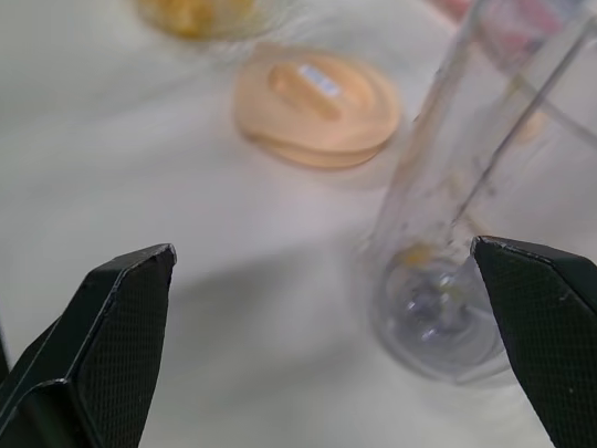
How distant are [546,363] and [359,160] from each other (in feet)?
0.812

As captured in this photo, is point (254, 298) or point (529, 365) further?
point (254, 298)

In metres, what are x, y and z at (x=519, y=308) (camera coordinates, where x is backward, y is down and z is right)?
(-0.087, 0.017, 0.043)

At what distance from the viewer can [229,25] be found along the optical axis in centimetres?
36.7

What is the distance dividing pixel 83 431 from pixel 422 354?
204 millimetres

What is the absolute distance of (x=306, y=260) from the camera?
0.835 feet

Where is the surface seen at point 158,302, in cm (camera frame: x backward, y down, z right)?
(-8.8, 1.6, -2.9)

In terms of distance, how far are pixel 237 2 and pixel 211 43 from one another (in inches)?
1.51

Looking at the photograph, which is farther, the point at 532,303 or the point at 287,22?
the point at 287,22

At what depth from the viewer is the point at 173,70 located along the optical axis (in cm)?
33.6

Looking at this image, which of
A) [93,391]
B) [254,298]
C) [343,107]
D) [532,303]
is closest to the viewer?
[93,391]

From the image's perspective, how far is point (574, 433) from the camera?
0.232 ft

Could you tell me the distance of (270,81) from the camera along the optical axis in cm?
32.8

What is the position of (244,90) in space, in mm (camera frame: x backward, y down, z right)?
(-323, -98, -39)

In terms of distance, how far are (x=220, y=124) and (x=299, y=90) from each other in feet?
0.213

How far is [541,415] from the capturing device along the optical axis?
0.079 meters

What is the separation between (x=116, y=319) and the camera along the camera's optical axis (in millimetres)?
68

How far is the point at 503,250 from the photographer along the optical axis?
94mm

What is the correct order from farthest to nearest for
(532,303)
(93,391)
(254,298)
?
(254,298) → (532,303) → (93,391)

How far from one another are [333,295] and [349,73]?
0.626ft

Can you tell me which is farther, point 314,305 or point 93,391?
point 314,305

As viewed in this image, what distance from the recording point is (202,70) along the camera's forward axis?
1.131 feet

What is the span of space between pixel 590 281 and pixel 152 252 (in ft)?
0.275
